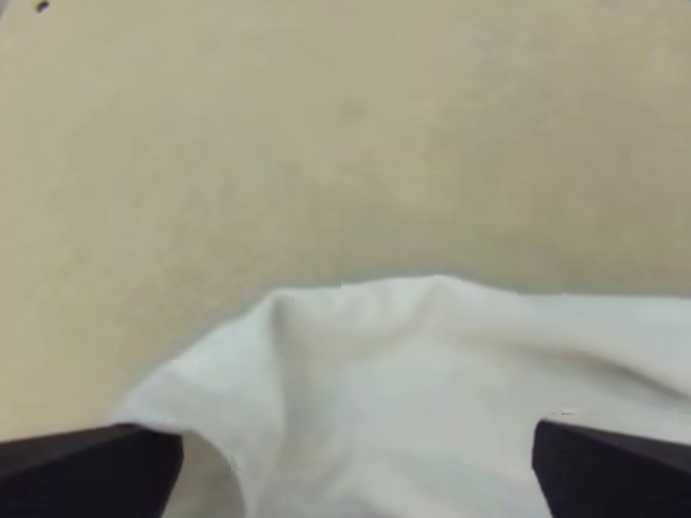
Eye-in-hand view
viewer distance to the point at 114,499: 3in
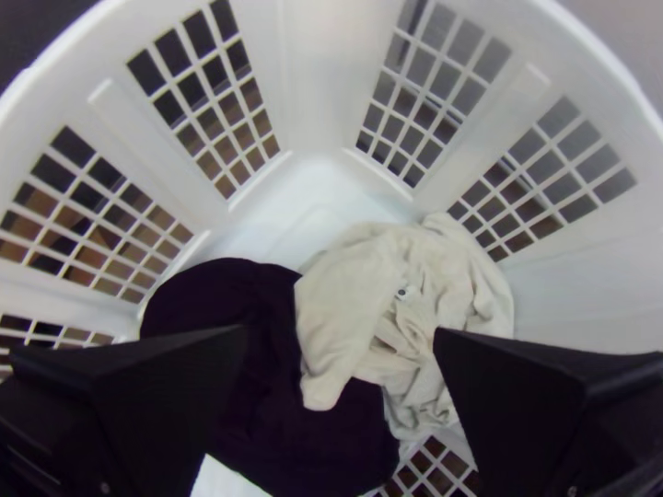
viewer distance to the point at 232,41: 7in
